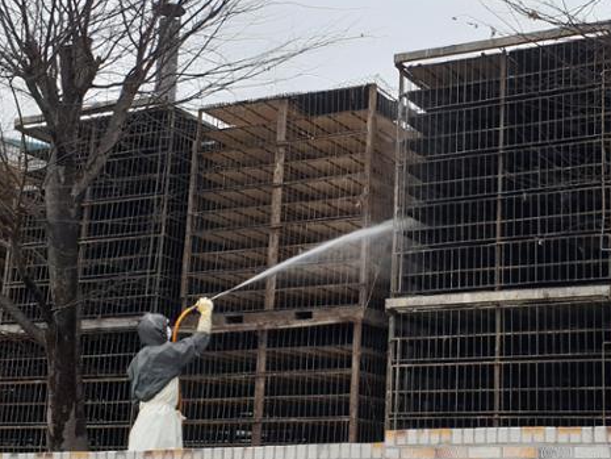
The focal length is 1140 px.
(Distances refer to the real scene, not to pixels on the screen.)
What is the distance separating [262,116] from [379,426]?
15.9ft

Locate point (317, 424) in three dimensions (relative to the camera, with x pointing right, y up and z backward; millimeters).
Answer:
(156, -2578, -15174)

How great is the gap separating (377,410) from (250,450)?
8219mm

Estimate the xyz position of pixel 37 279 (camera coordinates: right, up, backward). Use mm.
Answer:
(-4306, -802, -18250)

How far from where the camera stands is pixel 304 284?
52.4 ft

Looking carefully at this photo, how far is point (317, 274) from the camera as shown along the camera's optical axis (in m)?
15.7

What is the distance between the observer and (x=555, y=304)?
1365 cm

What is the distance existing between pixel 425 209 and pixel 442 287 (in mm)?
1092

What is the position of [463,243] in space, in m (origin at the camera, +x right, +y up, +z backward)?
(1.98, -0.18, -14.43)

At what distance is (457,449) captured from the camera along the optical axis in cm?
670

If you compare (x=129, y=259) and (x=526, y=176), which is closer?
(x=526, y=176)

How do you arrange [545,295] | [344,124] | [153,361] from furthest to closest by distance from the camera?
[344,124]
[545,295]
[153,361]

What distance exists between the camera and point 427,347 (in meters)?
14.5

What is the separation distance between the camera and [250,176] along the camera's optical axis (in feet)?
55.0

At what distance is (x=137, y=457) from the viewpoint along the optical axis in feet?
24.6

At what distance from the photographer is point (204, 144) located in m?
17.2

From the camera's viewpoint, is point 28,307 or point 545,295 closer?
point 545,295

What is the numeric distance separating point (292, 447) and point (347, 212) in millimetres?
8800

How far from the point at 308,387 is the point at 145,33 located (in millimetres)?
6323

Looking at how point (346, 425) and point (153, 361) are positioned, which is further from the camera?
point (346, 425)

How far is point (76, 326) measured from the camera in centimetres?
1117

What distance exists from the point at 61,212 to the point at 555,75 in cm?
656

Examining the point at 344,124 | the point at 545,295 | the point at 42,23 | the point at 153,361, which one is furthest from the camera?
the point at 344,124
